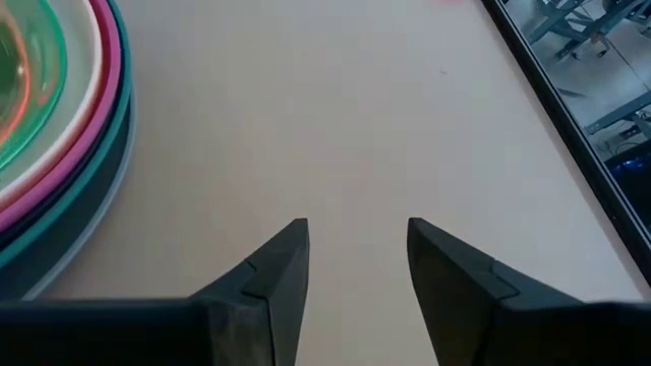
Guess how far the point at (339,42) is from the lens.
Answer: 30.4 cm
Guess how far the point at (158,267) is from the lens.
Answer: 15.6 cm
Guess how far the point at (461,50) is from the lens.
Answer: 40.0 cm
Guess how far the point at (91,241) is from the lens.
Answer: 14.9 cm
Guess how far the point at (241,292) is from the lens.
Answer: 6.1 cm
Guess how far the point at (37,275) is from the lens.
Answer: 12.1 cm
